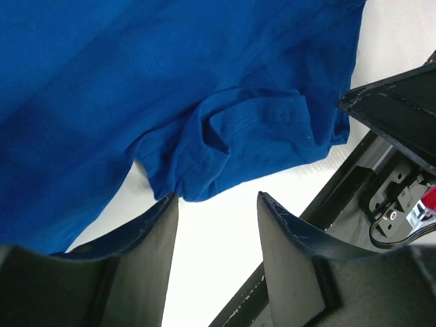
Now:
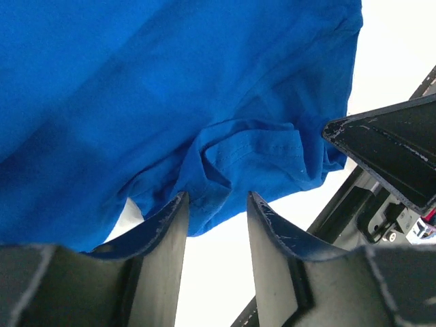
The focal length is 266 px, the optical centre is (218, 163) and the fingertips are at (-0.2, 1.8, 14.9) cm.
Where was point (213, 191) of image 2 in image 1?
[211, 157]
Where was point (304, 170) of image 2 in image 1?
[311, 136]
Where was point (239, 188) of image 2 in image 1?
[243, 156]
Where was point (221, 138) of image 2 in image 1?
[227, 105]
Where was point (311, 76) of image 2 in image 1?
[317, 47]
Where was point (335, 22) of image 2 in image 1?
out of view
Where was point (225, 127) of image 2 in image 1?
[231, 94]
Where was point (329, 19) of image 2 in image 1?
out of view
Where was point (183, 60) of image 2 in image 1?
[190, 25]
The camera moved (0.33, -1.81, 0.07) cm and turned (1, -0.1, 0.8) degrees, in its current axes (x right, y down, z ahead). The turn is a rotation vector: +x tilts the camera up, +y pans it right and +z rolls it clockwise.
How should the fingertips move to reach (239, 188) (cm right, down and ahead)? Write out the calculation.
Same point in image 1: (243, 156)
Lens distortion: small
Without the rotation = (243, 156) rotated by (-1, 0.1, -0.8) degrees = (243, 160)
Parallax in y = 160 − 188 = -28 px
Pixels from centre = 160 − 163 = -3 px
Depth = (focal length × move down − pixels from centre × move ahead) ÷ parallax = (266 × (-1.81) − (-3) × 0.07) ÷ (-28) = (-481.46 − (-0.21)) ÷ (-28) = -481.25 ÷ (-28) = 17.2 cm
Right of the camera = (x − centre x) × depth ÷ focal length = (239 − 218) × 17.2 ÷ 266 = 1.4 cm
Down from the camera = (y − centre y) × depth ÷ focal length = (188 − 163) × 17.2 ÷ 266 = 1.6 cm
From the fingertips = (right, down, depth) − fingertips = (1.4, 1.6, 17.2) − (-0.2, 1.8, 14.9) = (1.6, -0.2, 2.3) cm
Between the fingers? no
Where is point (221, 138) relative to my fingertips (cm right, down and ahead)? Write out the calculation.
Same point in image 1: (227, 105)
Lens distortion: small
Without the rotation = (227, 105) rotated by (-1, 0.1, -0.8) degrees = (227, 110)
Parallax in y = 110 − 138 = -28 px
Pixels from centre = 110 − 163 = -53 px
Depth = (focal length × move down − pixels from centre × move ahead) ÷ parallax = (266 × (-1.81) − (-53) × 0.07) ÷ (-28) = (-481.46 − (-3.71)) ÷ (-28) = -477.75 ÷ (-28) = 17.1 cm
Right of the camera = (x − centre x) × depth ÷ focal length = (221 − 218) × 17.1 ÷ 266 = 0.2 cm
Down from the camera = (y − centre y) × depth ÷ focal length = (138 − 163) × 17.1 ÷ 266 = -1.6 cm
From the fingertips = (right, down, depth) − fingertips = (0.2, -1.6, 17.1) − (-0.2, 1.8, 14.9) = (0.4, -3.4, 2.2) cm
Between the fingers? no
